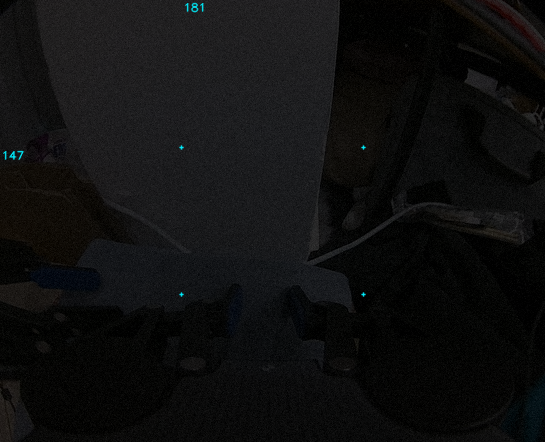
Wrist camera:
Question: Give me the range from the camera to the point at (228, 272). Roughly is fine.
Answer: around 15 centimetres

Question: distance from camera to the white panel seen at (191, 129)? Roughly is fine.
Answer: around 16 centimetres

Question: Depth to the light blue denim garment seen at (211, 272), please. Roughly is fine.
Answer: around 15 centimetres

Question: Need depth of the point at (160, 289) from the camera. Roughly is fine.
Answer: around 15 centimetres

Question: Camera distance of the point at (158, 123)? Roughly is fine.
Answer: around 16 centimetres

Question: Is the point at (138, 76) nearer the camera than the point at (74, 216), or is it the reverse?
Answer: the point at (138, 76)

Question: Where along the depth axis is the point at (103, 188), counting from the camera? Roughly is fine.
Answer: around 21 centimetres

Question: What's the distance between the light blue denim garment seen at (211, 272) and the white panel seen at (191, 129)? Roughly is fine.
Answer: around 10 centimetres

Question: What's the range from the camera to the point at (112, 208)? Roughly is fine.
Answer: around 22 centimetres

